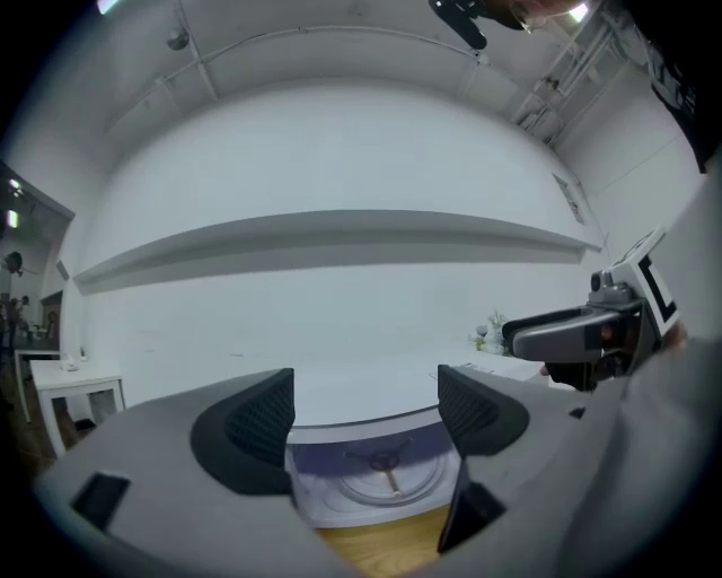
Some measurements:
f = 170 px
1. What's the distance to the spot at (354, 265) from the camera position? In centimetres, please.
69.6
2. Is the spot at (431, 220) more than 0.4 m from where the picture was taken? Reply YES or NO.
YES
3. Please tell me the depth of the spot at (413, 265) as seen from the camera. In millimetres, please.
727
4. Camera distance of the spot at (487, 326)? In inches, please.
16.6
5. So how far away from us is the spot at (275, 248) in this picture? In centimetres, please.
67.1
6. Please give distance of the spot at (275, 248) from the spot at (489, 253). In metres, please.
1.064
